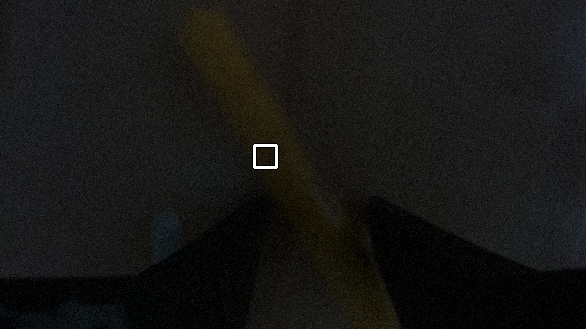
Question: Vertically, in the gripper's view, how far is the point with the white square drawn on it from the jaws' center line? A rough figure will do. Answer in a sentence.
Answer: Seen from the wrist camera, the point with the white square drawn on it sits off the gripper axis vertically, at 3 centimetres up.

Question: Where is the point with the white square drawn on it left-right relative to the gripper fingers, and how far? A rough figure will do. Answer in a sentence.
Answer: The left/right gap between the gripper fingers and the point with the white square drawn on it measures 2 centimetres to the left.

